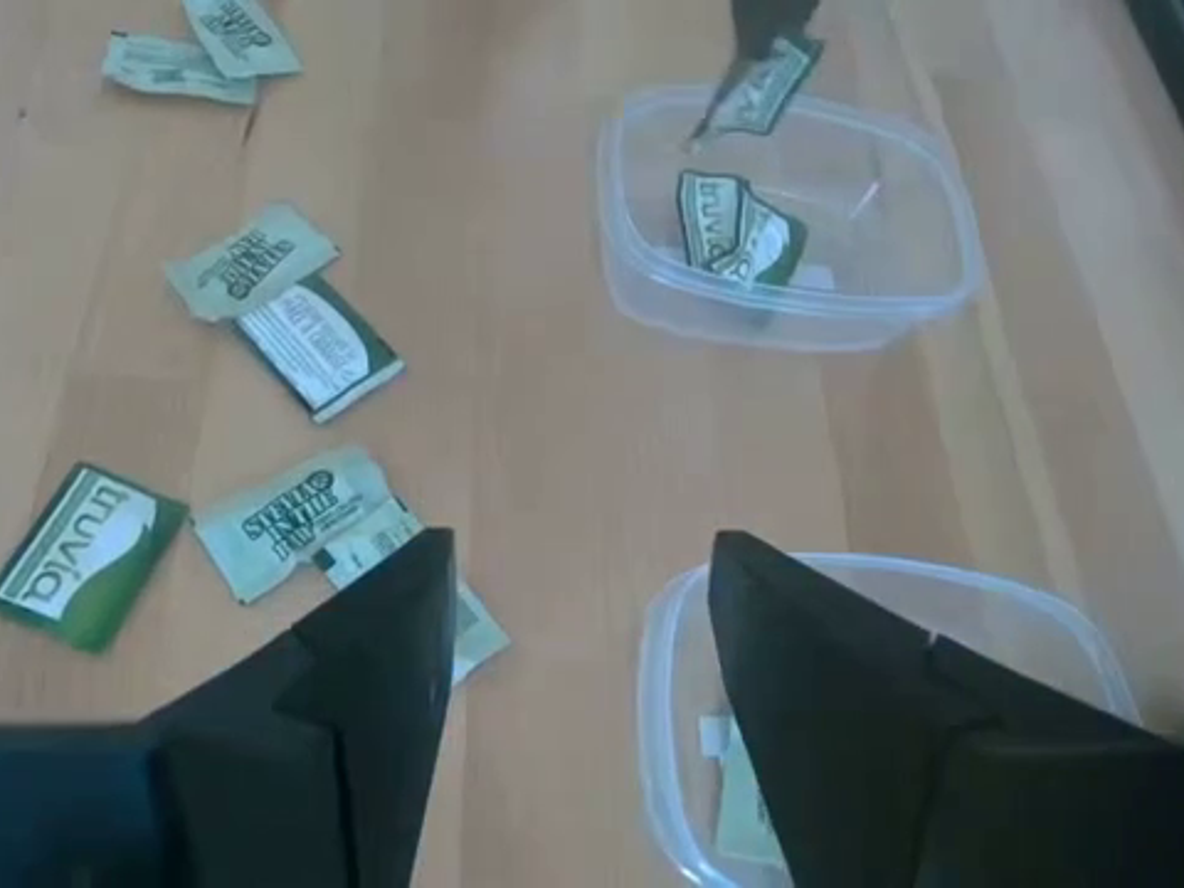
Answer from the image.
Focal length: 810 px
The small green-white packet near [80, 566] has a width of 4.0 centimetres.
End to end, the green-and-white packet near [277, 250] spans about 5.7 centimetres.
